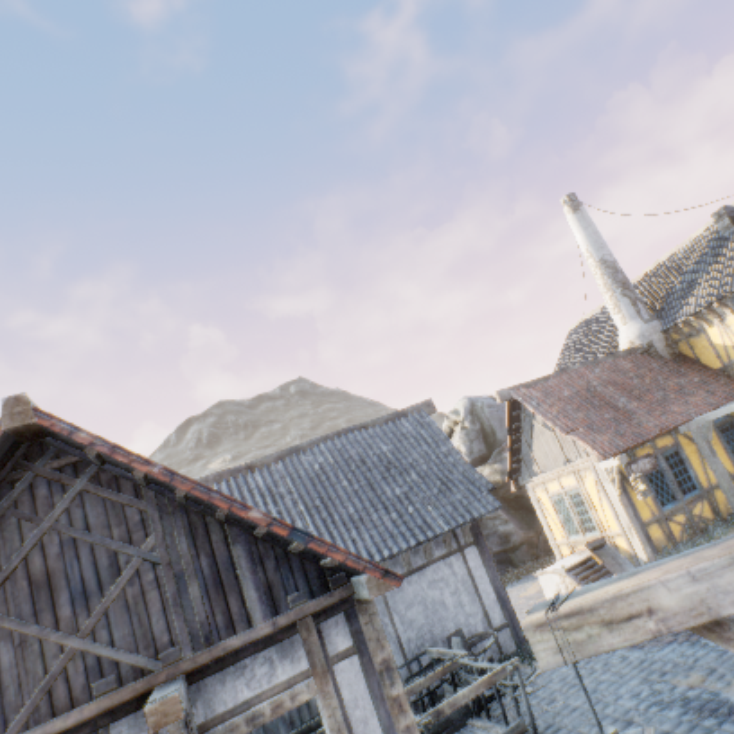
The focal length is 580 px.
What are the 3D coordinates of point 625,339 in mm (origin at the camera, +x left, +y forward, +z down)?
(-9231, 19530, -992)

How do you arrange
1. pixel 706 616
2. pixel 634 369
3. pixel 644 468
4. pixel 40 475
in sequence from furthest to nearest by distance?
pixel 634 369 > pixel 644 468 > pixel 40 475 > pixel 706 616

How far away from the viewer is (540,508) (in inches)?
717

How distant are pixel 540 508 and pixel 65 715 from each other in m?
14.9

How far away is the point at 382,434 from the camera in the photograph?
48.8ft

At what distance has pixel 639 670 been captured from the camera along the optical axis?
29.9 feet

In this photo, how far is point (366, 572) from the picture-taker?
6377 millimetres

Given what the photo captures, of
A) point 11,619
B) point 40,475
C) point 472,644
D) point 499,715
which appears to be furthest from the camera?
point 472,644

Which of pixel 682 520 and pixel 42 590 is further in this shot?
pixel 682 520

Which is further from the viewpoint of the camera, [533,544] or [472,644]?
[533,544]

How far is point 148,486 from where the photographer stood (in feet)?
22.2

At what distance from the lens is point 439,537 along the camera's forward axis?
13053mm

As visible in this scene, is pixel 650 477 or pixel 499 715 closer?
pixel 499 715

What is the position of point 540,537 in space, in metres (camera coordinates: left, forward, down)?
(-6.78, 22.04, 6.49)

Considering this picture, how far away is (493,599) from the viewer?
1285 cm

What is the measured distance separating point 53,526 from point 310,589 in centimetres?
275

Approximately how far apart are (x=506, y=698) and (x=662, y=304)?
1487 cm

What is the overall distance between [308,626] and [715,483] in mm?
13771

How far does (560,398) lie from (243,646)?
41.7 feet

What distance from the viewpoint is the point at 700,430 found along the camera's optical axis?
1579 centimetres

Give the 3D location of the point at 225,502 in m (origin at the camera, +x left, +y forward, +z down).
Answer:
(1.41, 6.26, 1.38)

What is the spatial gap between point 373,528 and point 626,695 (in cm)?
554

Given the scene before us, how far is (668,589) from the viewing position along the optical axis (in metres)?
2.12
